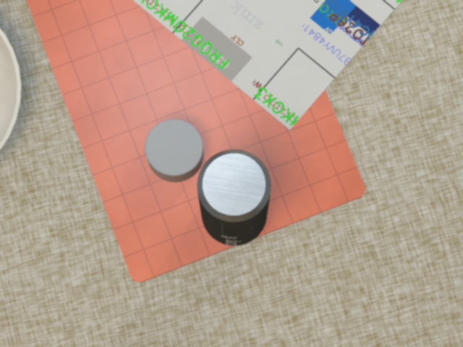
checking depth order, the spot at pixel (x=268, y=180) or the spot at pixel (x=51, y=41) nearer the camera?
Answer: The spot at pixel (x=268, y=180).
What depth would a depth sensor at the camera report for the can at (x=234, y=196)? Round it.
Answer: 98 cm.
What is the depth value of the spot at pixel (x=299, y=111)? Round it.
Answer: 113 cm.
